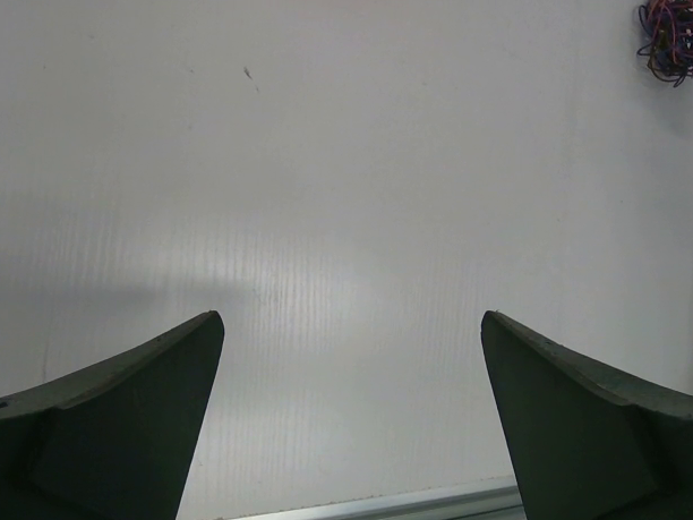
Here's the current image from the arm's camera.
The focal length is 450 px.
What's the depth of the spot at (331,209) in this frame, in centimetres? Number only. 30.0
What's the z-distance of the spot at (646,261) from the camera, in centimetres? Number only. 45.6
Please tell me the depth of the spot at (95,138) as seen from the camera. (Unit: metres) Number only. 0.239
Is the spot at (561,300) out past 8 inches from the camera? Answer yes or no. yes
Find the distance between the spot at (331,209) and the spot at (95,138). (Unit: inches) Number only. 5.6
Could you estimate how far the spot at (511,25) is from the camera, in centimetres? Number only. 38.2
